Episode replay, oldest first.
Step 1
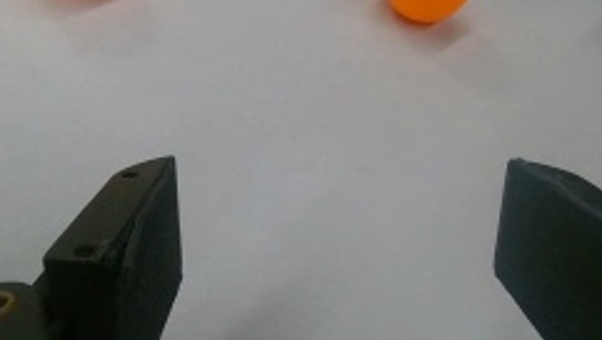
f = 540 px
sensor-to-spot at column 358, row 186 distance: 18.6 centimetres
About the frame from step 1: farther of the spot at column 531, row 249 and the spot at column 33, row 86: The spot at column 33, row 86
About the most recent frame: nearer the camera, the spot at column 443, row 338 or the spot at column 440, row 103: The spot at column 443, row 338
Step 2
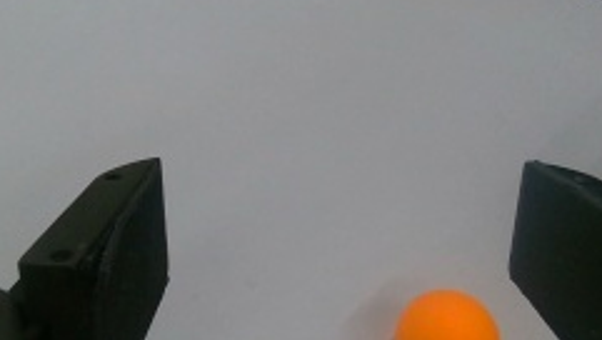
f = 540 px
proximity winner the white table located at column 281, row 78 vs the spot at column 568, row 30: The white table located at column 281, row 78
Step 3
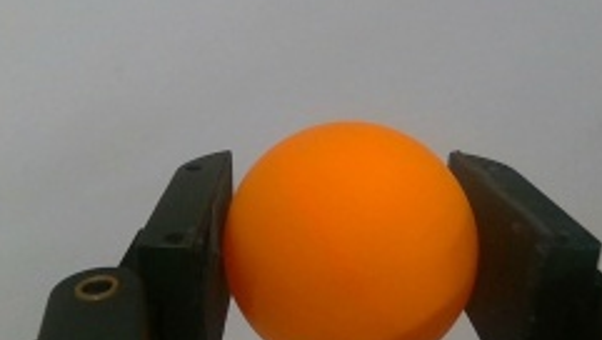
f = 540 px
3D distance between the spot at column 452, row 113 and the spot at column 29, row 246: 20.5 centimetres
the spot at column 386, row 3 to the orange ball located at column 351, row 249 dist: 27.3 centimetres
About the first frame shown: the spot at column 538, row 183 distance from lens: 9.2 centimetres
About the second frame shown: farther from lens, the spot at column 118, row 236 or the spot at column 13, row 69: The spot at column 13, row 69
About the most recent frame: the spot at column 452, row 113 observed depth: 27.9 centimetres
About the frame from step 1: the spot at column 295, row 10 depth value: 24.4 centimetres
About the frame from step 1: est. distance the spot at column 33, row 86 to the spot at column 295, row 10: 11.5 centimetres
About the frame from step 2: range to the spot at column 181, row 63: 31.7 centimetres
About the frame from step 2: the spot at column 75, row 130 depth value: 27.1 centimetres
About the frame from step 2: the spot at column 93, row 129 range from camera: 27.5 centimetres
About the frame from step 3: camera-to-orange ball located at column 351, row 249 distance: 7.7 centimetres
